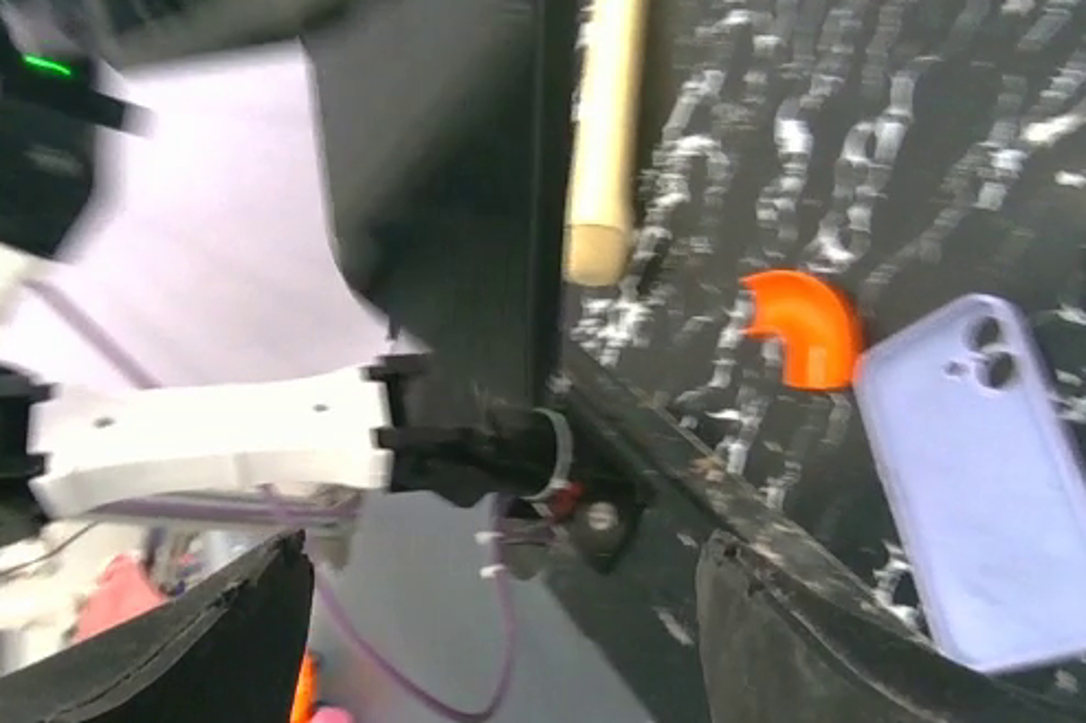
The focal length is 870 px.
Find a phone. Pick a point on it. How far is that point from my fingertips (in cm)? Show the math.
Where the fingertips would meet: pixel (502, 554), depth ~ 14.9 cm
Phone: pixel (996, 506), depth ~ 35.8 cm
Forward = object depth - fingertip depth = 35.8 - 14.9 = 20.9 cm
Right of the fingertips ~ 20.5 cm
Down from the fingertips ~ 0.8 cm
Straight-line distance = sqrt(forward**2 + right**2 + down**2) = sqrt(20.9**2 + 20.5**2 + 0.8**2) = 29.3 cm
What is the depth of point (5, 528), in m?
0.469
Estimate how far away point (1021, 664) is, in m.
0.340
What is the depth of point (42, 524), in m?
0.478
